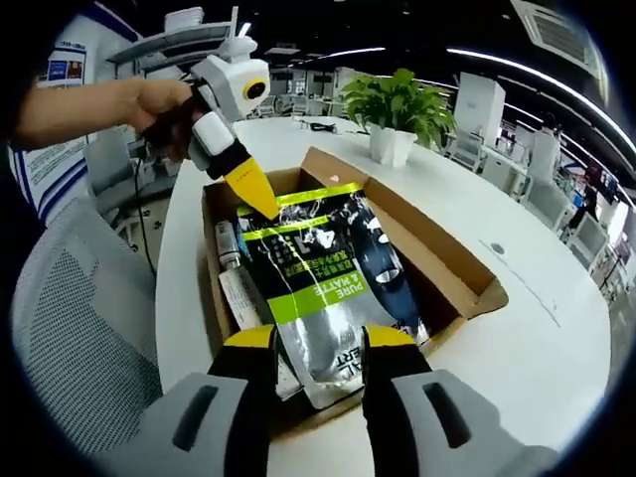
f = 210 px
Find the depth of the spot at (447, 252). Answer in millimeters.
approx. 272 millimeters
Work out how far the spot at (238, 188) is from the camera's viewpoint. Answer in millimeters.
approx. 144 millimeters
Which is nearer to us in this shot, the spot at (278, 66) or the spot at (461, 224)?
the spot at (461, 224)
At what distance from the camera does the spot at (305, 298) appear, in millimeters?
approx. 142 millimeters
How far off is the spot at (431, 330) from the spot at (278, 66), in millimeters?
approx. 7639 millimeters
